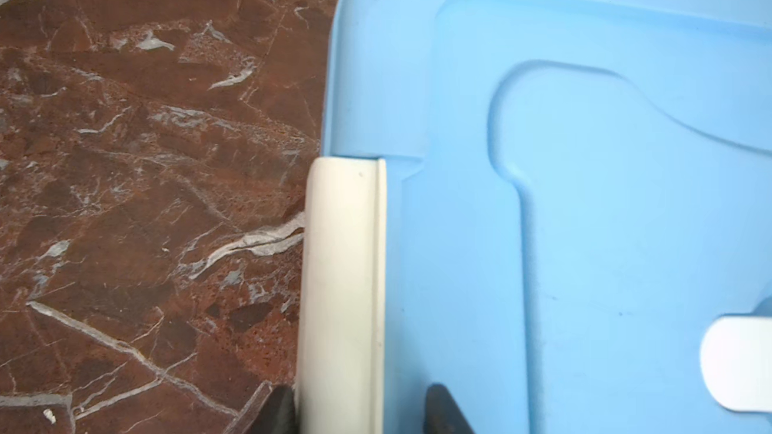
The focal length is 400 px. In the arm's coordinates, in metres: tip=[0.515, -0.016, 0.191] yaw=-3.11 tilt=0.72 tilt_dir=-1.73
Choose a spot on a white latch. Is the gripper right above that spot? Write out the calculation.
White latch: at (343, 290)
Spot straight below the gripper: (358, 412)
Gap right in the image ≈ -0.005 m
Gap up in the image ≈ 0.026 m
Image right, in the arm's axes = (cos(yaw), sin(yaw)) = (cos(-3.11), sin(-3.11)) = (-1.000, -0.032)
Image up, in the arm's axes = (-sin(yaw), cos(yaw)) = (0.032, -1.000)
Move = gap right × image right + gap up × image up = -0.005 × (-1.000, -0.032) + 0.026 × (0.032, -1.000) = (0.006, -0.026) m
New position = tip + move = (0.515, -0.016) + (0.006, -0.026) = (0.521, -0.042) m
Length of the move = √(0.006² + (-0.026)²) = 0.027 m
Lined up (within 0.02 m)? 0.027 ≥ 0.02, so no
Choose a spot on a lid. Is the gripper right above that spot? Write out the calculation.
Lid: at (654, 198)
Spot straight below the gripper: (358, 412)
Gap right in the image ≈ 0.089 m
Gap up in the image ≈ 0.050 m
Image right, in the arm's axes = (cos(yaw), sin(yaw)) = (cos(-3.11), sin(-3.11)) = (-1.000, -0.032)
Image up, in the arm's axes = (-sin(yaw), cos(yaw)) = (0.032, -1.000)
Move = gap right × image right + gap up × image up = 0.089 × (-1.000, -0.032) + 0.050 × (0.032, -1.000) = (-0.087, -0.053) m
New position = tip + move = (0.515, -0.016) + (-0.087, -0.053) = (0.428, -0.069) m
Length of the move = √((-0.087)² + (-0.053)²) = 0.102 m
Lined up (within 0.02 m)? 0.102 ≥ 0.02, so no
